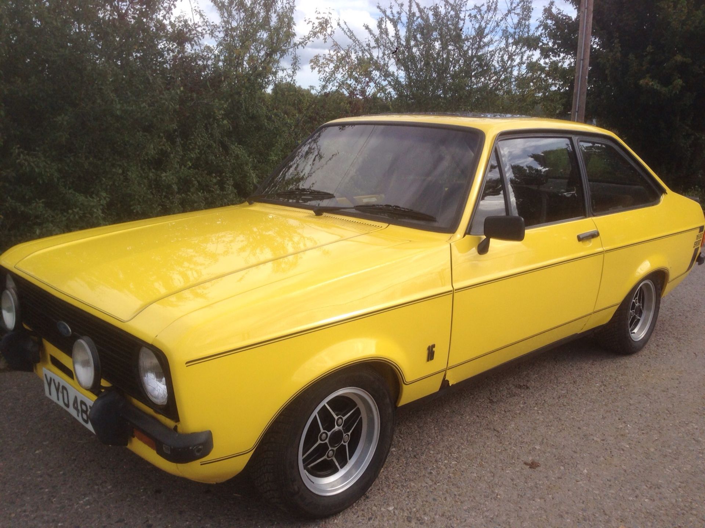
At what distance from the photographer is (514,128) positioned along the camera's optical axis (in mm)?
3229

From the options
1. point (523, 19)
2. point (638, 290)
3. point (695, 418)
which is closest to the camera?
point (695, 418)

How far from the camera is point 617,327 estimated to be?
4082 millimetres

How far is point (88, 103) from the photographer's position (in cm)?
481

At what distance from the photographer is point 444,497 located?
2.61 meters

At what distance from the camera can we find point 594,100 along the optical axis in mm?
12539

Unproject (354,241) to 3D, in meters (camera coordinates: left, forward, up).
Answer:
(-0.01, 2.71, 0.10)

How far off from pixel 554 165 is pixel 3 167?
4.06 m

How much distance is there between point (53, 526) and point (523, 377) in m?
2.84

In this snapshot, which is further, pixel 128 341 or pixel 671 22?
pixel 671 22

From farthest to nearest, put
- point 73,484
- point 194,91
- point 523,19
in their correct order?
1. point 523,19
2. point 194,91
3. point 73,484

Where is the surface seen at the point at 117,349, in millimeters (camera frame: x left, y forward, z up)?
(850, 2119, -311)

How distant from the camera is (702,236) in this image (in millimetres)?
4641

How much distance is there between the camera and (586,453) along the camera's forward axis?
9.84ft

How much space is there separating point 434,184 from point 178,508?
1.90m

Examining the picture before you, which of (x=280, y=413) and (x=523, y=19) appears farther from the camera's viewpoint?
(x=523, y=19)

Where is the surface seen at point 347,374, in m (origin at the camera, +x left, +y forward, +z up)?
(0.02, 2.34, -0.44)

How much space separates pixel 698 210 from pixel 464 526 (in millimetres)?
3489

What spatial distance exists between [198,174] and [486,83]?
15.6ft

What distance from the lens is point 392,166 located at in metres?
3.13

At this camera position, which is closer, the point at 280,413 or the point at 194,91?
the point at 280,413

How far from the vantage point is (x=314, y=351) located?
2.19 metres

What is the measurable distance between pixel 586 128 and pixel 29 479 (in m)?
3.72
